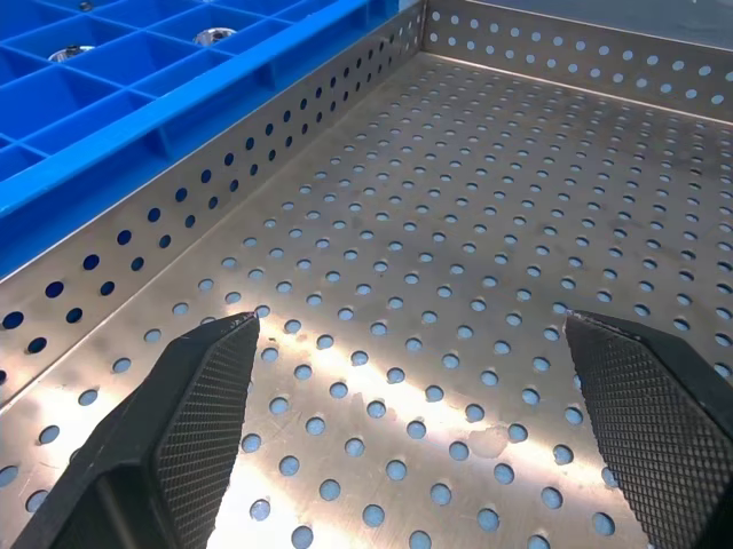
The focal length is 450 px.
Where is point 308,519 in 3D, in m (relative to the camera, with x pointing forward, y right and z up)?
(0.145, -0.016, -0.079)

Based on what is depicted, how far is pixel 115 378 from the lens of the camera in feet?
0.582

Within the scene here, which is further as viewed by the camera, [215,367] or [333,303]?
[333,303]

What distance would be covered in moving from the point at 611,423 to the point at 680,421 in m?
0.018

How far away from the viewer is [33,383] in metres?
0.174

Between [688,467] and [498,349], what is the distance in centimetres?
12.6

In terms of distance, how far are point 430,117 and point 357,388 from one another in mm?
209

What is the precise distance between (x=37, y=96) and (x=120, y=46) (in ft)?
0.195

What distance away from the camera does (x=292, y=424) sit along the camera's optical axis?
16.5 centimetres

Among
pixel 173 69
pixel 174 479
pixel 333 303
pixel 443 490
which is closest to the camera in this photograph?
pixel 174 479

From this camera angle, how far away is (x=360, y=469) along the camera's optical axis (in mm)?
155

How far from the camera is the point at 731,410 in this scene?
0.062m

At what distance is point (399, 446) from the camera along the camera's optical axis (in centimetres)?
16.1

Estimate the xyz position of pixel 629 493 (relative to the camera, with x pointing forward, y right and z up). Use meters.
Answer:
(0.078, 0.047, -0.038)

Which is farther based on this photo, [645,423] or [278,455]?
[278,455]

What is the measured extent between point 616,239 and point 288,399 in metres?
0.184

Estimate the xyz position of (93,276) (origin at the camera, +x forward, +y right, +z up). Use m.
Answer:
(0.181, -0.106, 0.000)

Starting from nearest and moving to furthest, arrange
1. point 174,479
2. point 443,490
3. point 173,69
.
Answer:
point 174,479
point 443,490
point 173,69

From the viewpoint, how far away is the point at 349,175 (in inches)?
10.47

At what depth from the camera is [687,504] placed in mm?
65

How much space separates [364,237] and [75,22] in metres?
0.246

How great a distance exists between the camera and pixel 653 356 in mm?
73

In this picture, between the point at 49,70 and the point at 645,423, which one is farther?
the point at 49,70
